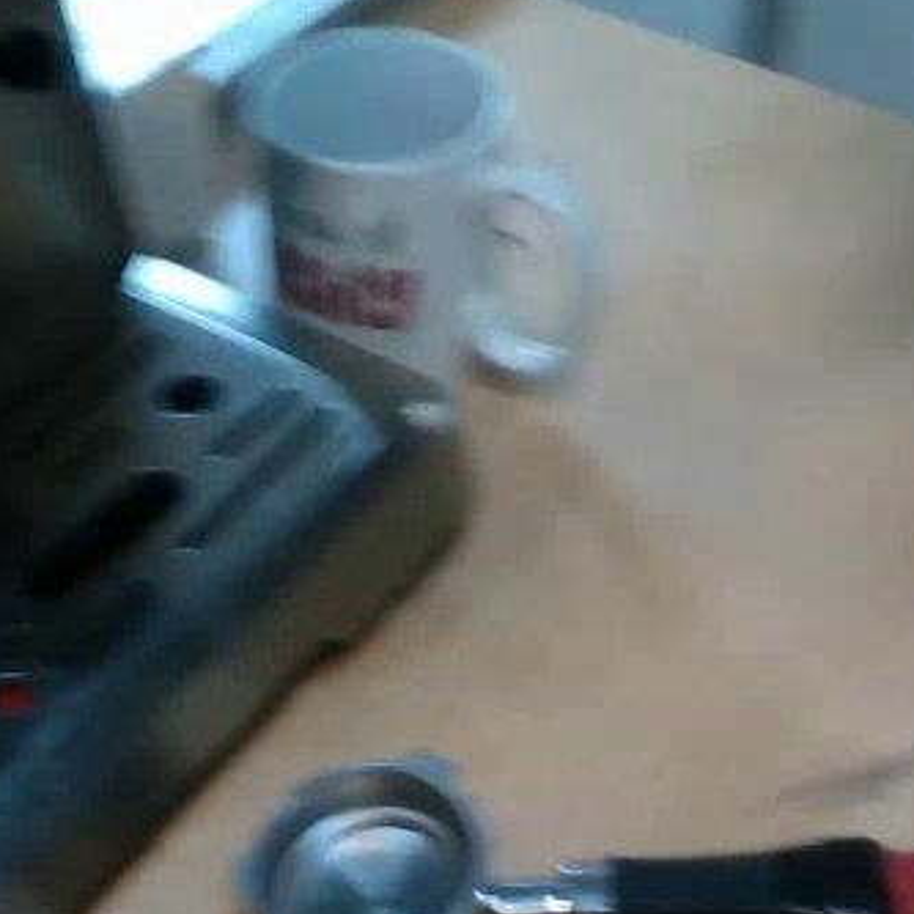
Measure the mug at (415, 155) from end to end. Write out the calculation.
Physical size ≈ 11.1 cm
Endpoints: (390, 28), (458, 367)
Size in the image = √((458 − 390)² + (367 − 28)²) = 346 px
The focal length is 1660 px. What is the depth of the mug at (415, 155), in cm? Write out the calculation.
Depth = focal length × physical size ÷ size in the image = 1660 × 11.1 ÷ 346 = 53.3 cm
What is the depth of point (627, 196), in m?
0.655
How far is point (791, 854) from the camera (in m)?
0.428
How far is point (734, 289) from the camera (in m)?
0.617
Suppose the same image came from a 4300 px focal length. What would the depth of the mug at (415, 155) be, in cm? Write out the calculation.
Depth = focal length × physical size ÷ size in the image = 4300 × 11.1 ÷ 346 = 137.9 cm
